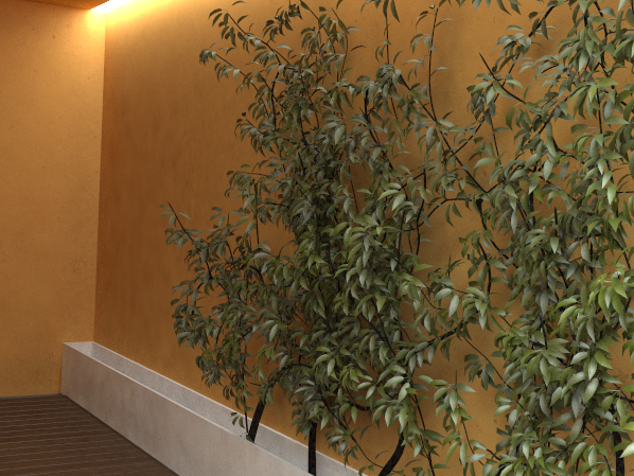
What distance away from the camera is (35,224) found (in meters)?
7.06

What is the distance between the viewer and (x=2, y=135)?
688 centimetres

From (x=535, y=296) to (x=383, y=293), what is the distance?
58 centimetres

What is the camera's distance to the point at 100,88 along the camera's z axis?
23.8 ft

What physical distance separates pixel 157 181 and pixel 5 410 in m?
1.97

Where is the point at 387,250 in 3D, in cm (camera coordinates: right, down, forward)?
(26, 5, 353)

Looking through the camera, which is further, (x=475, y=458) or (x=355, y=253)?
(x=355, y=253)

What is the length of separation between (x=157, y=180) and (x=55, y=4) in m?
1.81

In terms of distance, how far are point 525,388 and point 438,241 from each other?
893mm

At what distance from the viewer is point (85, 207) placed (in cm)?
726

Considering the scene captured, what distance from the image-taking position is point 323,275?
3677 mm

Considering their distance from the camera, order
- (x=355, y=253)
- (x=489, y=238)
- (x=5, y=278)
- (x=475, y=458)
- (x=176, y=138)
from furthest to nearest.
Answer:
(x=5, y=278) → (x=176, y=138) → (x=355, y=253) → (x=489, y=238) → (x=475, y=458)

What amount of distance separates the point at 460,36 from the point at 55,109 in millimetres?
4243

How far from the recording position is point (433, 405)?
381 cm

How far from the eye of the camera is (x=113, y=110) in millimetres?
7057

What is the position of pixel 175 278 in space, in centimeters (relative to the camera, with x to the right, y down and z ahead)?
(-91, 26, 601)

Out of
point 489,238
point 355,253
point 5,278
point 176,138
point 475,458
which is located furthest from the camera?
point 5,278

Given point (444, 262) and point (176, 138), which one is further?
point (176, 138)

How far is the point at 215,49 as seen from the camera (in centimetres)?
557

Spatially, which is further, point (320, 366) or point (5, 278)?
point (5, 278)

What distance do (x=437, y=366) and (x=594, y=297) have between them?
1224 mm

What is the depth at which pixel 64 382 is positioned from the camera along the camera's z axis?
7180mm

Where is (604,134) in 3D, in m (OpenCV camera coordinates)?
(0.84, -0.31, 2.84)
